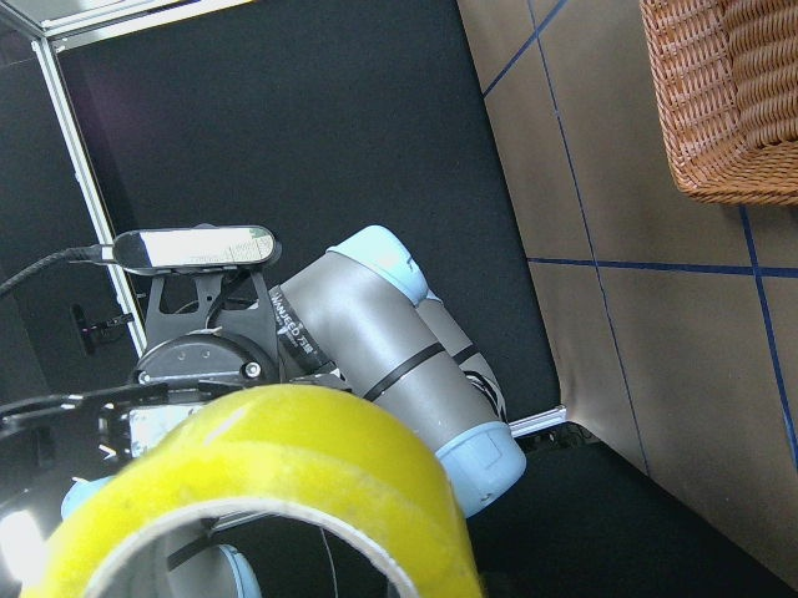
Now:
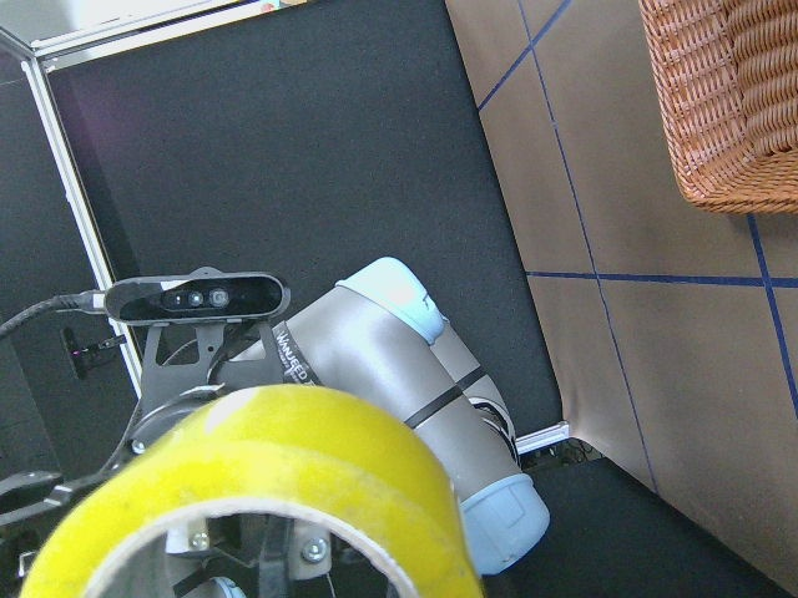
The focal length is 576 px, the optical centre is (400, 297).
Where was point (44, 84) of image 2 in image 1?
[54, 64]
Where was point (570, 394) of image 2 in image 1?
[568, 379]
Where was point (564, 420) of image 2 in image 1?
[561, 404]
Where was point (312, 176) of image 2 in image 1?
[317, 159]
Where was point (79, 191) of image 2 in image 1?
[88, 171]
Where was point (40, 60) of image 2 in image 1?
[50, 40]
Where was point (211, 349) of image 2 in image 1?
moved
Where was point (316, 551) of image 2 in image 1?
hidden
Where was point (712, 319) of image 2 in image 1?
[704, 306]
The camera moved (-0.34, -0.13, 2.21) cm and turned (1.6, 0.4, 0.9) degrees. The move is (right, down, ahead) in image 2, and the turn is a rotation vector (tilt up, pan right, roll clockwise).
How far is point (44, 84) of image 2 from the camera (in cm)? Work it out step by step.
In image 1: (54, 64)
Lens distortion: small
With the camera's turn undone = (54, 64) rotated by (-1.6, -0.4, -0.9) degrees = (49, 87)
Shift in x = 49 - 44 = 5 px, too small to triangulate
Estimated depth: about 126.5 cm
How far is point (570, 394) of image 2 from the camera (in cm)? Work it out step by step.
In image 1: (568, 379)
Lens distortion: small
With the camera's turn undone = (568, 379) rotated by (-1.6, -0.4, -0.9) degrees = (566, 393)
Shift in x = 566 - 570 = -4 px, too small to triangulate
Estimated depth: about 132.8 cm
